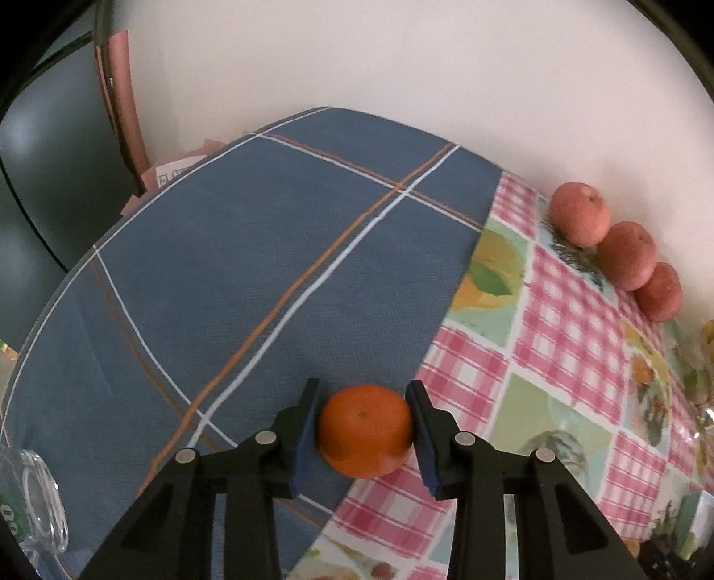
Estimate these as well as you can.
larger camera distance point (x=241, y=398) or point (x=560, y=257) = point (x=560, y=257)
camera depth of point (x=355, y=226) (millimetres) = 190
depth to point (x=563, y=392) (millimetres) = 138
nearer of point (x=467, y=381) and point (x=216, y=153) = point (x=467, y=381)
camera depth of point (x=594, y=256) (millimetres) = 225
